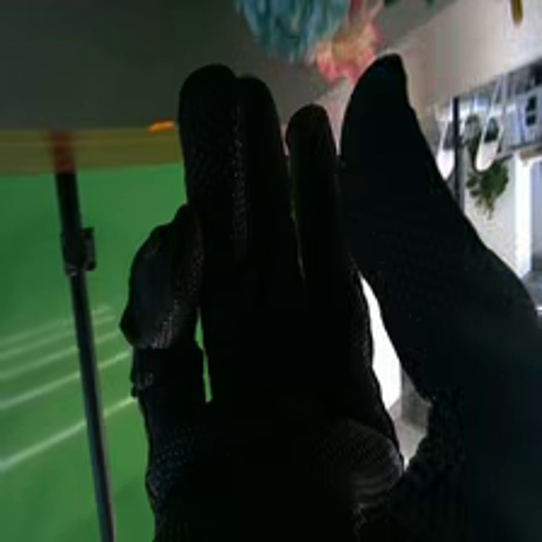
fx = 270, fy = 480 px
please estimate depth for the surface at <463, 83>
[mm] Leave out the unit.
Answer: 343
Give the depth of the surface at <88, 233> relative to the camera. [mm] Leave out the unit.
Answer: 352
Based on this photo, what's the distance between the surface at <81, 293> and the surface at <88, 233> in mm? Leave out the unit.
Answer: 45
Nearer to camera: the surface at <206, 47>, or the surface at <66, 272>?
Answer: surface at <206, 47>
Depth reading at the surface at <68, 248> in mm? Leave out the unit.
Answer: 333
